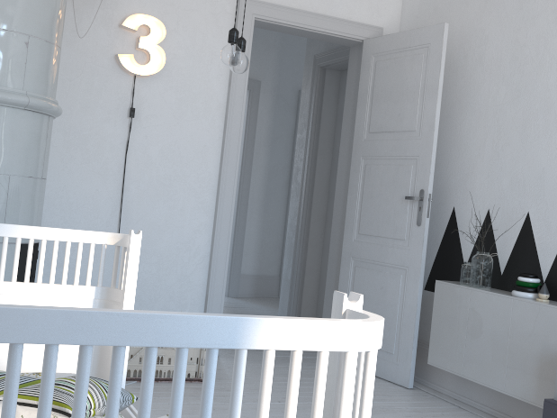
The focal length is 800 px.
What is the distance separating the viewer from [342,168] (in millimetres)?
5281

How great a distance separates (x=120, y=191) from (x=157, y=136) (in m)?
0.39

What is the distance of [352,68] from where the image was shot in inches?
208

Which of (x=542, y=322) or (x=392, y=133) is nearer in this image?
(x=542, y=322)

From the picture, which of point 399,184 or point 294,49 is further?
point 294,49

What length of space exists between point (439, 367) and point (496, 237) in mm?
747

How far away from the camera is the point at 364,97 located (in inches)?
199

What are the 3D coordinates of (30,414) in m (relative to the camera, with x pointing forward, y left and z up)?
(1.42, 0.43, -0.36)

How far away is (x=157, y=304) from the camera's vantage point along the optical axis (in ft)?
15.5

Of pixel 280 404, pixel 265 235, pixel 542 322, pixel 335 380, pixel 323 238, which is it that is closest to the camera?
pixel 335 380

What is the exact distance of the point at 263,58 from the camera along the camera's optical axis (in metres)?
8.02

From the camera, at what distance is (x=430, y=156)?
14.6ft

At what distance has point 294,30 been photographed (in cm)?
502

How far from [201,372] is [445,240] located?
158 centimetres

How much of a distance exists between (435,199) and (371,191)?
0.42 m

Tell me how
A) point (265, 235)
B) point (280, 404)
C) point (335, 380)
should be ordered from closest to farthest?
point (335, 380) → point (280, 404) → point (265, 235)

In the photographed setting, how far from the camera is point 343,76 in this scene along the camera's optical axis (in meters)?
6.25

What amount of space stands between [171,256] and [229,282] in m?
3.22

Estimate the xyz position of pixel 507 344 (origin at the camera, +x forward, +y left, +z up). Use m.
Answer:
(3.75, -1.08, -0.64)

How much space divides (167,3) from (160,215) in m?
1.25

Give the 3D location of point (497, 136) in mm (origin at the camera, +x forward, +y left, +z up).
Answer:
(4230, -1171, 388)

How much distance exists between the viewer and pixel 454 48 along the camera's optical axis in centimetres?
467
